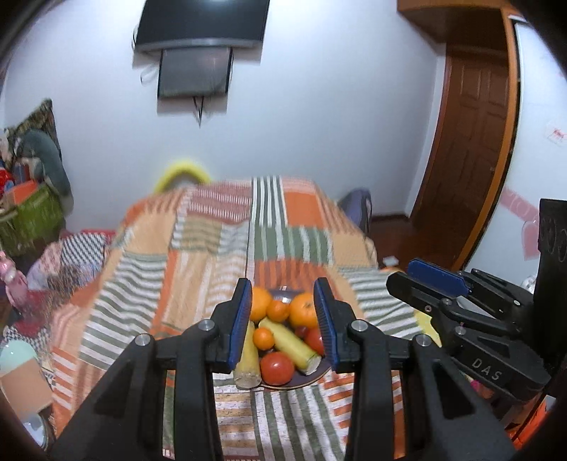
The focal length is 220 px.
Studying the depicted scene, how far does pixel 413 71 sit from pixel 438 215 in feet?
4.557

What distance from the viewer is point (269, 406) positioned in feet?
0.730

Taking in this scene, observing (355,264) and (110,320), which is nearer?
(110,320)

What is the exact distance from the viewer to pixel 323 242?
0.564 metres

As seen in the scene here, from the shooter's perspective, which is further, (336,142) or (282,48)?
(336,142)

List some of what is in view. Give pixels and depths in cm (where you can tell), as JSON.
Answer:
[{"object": "patchwork bedspread", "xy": [212, 255], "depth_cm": 47.4}, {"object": "wooden door", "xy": [468, 142]}]

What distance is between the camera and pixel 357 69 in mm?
1181

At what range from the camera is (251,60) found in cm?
98.2

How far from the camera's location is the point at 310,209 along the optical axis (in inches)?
26.46

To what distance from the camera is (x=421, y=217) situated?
195.5 cm

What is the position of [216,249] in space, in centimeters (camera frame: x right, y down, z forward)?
(-16.0, 4.8, 49.1)

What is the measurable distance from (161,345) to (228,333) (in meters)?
0.028

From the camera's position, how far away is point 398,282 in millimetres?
130

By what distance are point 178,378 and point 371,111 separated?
1792 millimetres

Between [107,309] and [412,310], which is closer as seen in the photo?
[107,309]

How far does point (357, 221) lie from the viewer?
151.2 cm

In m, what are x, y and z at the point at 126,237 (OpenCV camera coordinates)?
(-0.397, 0.022, 0.441)

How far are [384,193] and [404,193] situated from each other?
317mm
